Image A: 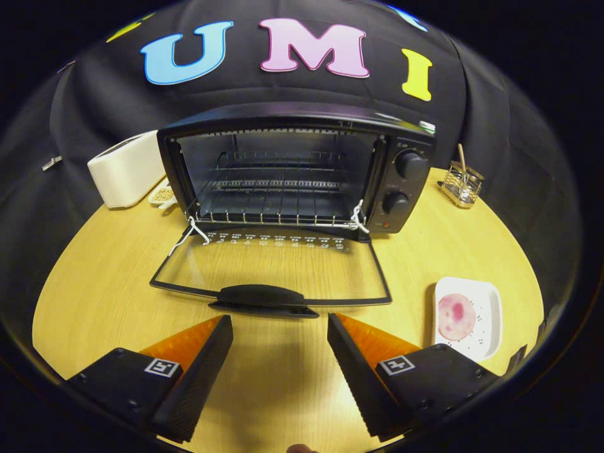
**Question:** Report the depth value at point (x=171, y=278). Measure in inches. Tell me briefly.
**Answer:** About 9.0 inches from the camera.

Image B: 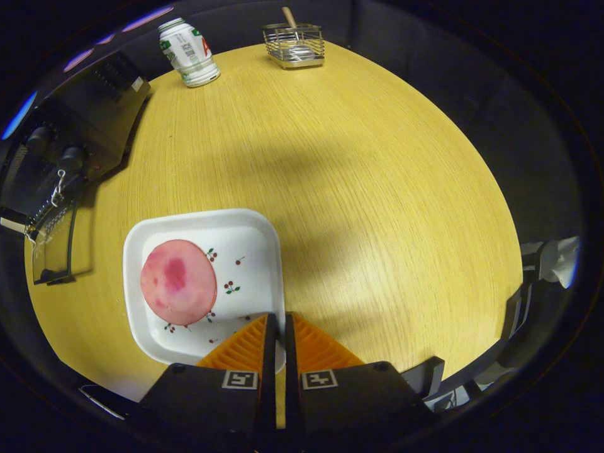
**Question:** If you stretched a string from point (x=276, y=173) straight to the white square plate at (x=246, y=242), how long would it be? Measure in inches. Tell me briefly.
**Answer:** About 2.9 inches apart.

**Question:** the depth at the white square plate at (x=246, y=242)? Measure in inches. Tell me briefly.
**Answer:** Somewhere near 6.4 inches.

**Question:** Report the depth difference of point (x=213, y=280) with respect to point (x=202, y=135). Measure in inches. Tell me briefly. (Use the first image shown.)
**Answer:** 1.9 inches farther.

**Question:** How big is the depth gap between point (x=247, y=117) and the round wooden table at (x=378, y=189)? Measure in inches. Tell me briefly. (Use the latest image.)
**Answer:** Depth difference is 1.0 inches.

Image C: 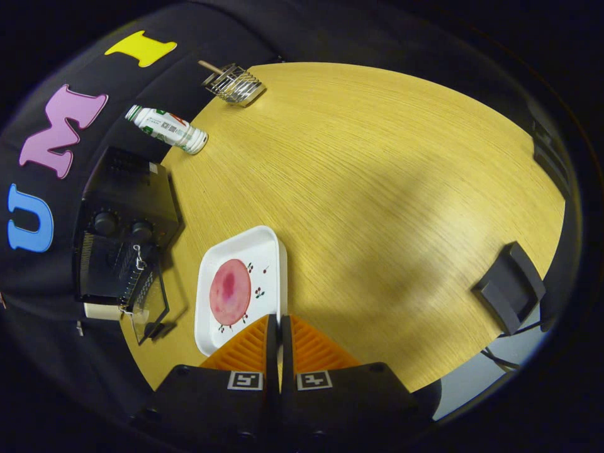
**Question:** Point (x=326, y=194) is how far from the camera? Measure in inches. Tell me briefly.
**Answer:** About 8.2 inches from the camera.

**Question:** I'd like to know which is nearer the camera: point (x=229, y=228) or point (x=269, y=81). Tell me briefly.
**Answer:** It looks like point (x=229, y=228) is nearer.

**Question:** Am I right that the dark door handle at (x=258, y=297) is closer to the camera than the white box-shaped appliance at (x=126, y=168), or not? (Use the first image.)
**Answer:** Yes.

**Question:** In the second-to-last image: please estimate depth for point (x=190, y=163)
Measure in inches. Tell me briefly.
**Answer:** The depth is 7.3 inches.

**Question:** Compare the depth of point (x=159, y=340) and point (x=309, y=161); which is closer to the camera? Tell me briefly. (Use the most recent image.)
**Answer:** Going with point (x=309, y=161).

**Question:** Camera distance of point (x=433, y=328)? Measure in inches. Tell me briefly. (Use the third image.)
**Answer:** About 5.0 inches.

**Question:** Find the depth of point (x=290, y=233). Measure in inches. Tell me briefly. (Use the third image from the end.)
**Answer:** 12.2 inches, roughly.

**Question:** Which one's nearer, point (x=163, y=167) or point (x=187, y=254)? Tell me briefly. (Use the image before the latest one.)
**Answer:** Point (x=187, y=254) is closer to the camera.

